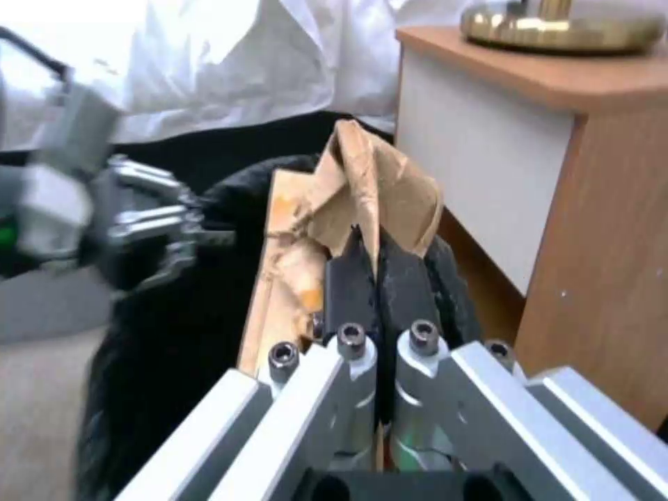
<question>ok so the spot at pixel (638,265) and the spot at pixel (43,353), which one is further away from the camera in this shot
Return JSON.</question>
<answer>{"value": "spot at pixel (43,353)"}</answer>
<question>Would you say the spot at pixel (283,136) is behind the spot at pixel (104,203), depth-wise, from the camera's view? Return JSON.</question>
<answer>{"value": true}</answer>
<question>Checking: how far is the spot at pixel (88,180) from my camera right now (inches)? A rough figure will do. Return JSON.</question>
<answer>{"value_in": 9}</answer>
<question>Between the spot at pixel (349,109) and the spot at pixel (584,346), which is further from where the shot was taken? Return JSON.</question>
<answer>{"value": "spot at pixel (349,109)"}</answer>
